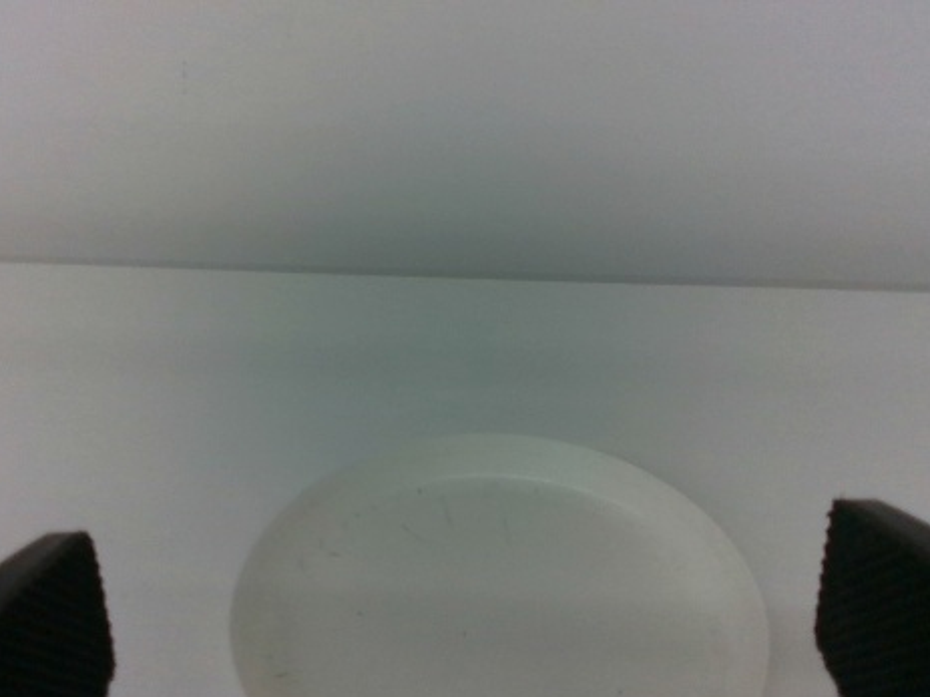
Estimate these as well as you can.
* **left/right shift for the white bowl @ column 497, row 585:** 0.017 meters to the right
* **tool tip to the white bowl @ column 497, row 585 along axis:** 0.196 meters
